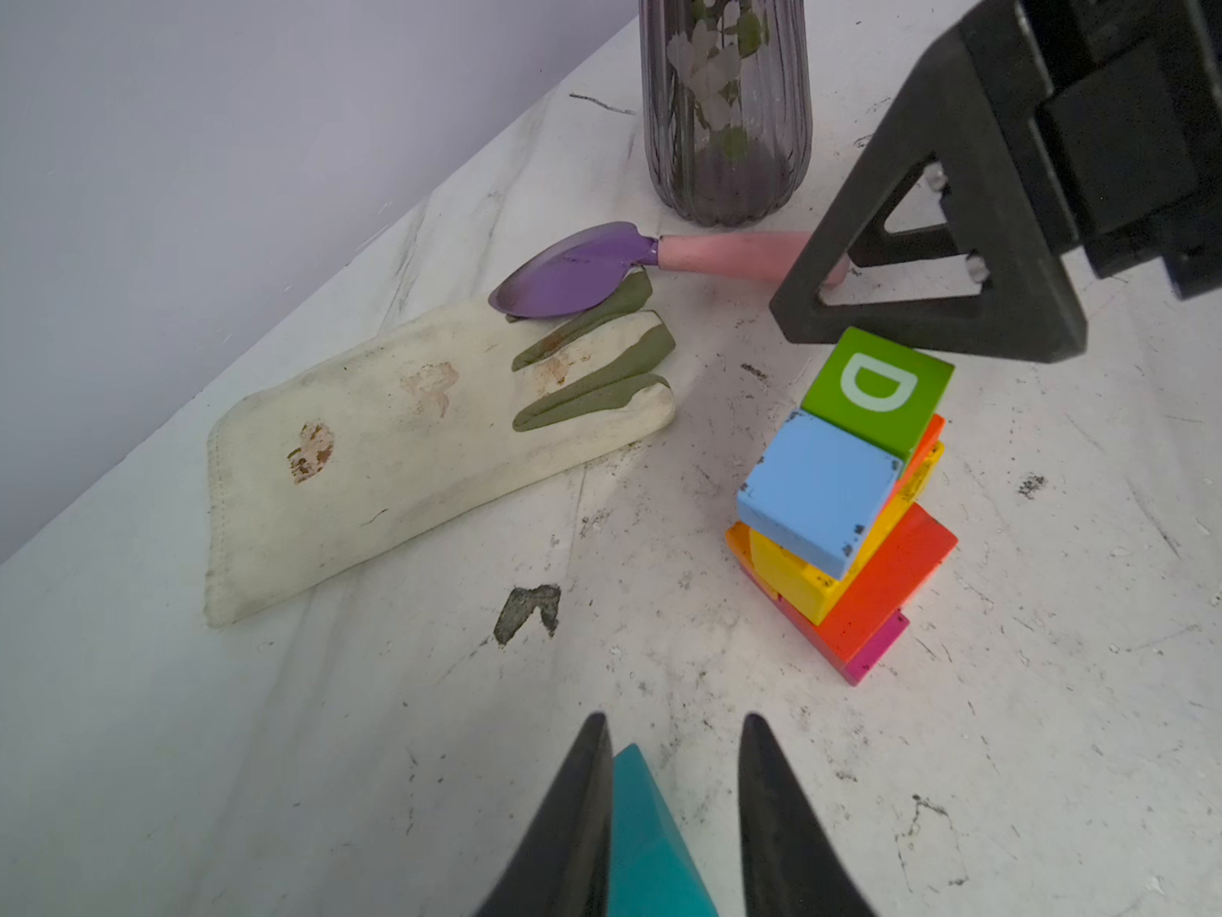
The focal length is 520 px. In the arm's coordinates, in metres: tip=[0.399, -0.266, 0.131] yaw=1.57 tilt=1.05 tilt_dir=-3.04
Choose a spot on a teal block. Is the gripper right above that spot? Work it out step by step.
Teal block: pixel (648, 849)
Spot straight below the gripper: (730, 779)
Error right in the picture ~ -0.023 m
Error up in the picture ~ -0.018 m
Picture right, in the arm's axes = (cos(yaw), sin(yaw)) = (cos(1.57), sin(1.57)) = (0.001, 1.000)
Picture up, in the arm's axes = (-sin(yaw), cos(yaw)) = (-1.000, 0.001)
Move = error right * picture right + error up * picture up = -0.023 * (0.001, 1.000) + (-0.018) * (-1.000, 0.001) = (0.018, -0.023) m
Target = tip + move = (0.399, -0.266) + (0.018, -0.023) = (0.417, -0.289) m
Length of the move = sqrt(0.018**2 + (-0.023)**2) = 0.029 m
Lined up (within 0.02 m)? 0.029 >= 0.02, so no
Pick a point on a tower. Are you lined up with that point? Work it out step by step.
Tower: pixel (820, 487)
Spot straight below the gripper: (730, 779)
Error right in the picture ~ 0.035 m
Error up in the picture ~ 0.052 m
Picture right, in the arm's axes = (cos(yaw), sin(yaw)) = (cos(1.57), sin(1.57)) = (0.001, 1.000)
Picture up, in the arm's axes = (-sin(yaw), cos(yaw)) = (-1.000, 0.001)
Move = error right * picture right + error up * picture up = 0.035 * (0.001, 1.000) + 0.052 * (-1.000, 0.001) = (-0.052, 0.035) m
Target = tip + move = (0.399, -0.266) + (-0.052, 0.035) = (0.347, -0.231) m
Length of the move = sqrt((-0.052)**2 + 0.035**2) = 0.063 m
Lined up (within 0.02 m)? 0.063 >= 0.02, so no
